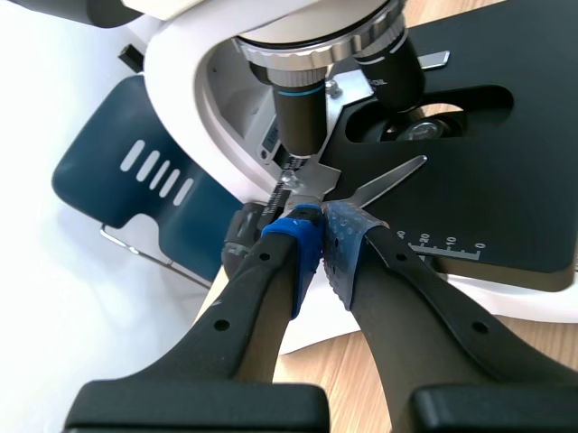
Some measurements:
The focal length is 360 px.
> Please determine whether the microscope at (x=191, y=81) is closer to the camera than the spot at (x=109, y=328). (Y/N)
Y
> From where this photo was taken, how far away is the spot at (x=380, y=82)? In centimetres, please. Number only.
14.2
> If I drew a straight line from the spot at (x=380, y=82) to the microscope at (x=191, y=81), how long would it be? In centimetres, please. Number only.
7.9
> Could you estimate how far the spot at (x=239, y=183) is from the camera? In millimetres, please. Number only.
240
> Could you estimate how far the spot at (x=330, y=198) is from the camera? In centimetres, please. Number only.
17.3
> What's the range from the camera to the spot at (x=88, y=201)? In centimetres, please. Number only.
96.9
